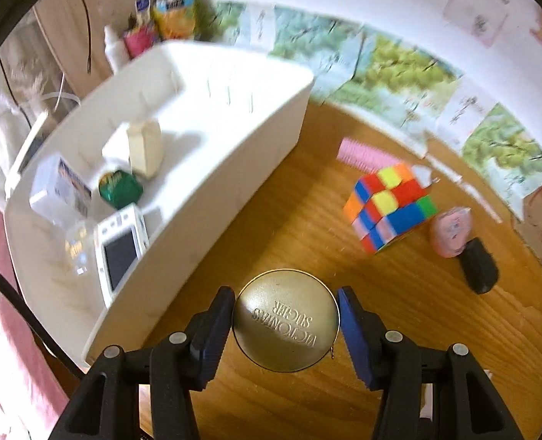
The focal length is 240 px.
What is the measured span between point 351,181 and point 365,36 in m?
0.233

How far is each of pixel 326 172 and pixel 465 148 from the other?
0.253 metres

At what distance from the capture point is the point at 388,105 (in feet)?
0.961

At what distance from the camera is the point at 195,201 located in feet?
0.443

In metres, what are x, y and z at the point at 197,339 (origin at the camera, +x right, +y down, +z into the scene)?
(-0.027, 0.042, 0.074)

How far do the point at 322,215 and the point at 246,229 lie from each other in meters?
0.073

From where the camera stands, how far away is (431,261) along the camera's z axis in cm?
19.9

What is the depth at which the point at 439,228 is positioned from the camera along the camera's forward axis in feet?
0.640

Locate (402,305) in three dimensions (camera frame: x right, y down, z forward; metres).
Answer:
(0.121, 0.078, 0.184)

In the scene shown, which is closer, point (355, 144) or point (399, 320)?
point (399, 320)

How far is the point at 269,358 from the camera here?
95 millimetres

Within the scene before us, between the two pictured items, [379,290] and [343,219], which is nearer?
[379,290]

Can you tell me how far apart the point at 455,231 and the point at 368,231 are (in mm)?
111

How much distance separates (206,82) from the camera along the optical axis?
0.273 metres

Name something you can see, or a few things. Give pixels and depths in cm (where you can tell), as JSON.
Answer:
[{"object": "colour cube", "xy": [390, 206], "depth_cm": 16.4}, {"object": "round gold tin", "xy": [286, 323], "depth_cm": 9.8}, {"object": "white bin", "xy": [222, 175], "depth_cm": 14.5}, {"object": "cream block", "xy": [145, 148], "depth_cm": 20.8}, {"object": "clear box", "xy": [59, 187]}, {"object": "wooden table", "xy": [302, 213], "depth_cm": 22.2}]

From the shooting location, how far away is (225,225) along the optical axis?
0.203 meters

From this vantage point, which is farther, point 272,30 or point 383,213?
point 272,30

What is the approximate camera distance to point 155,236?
0.119m
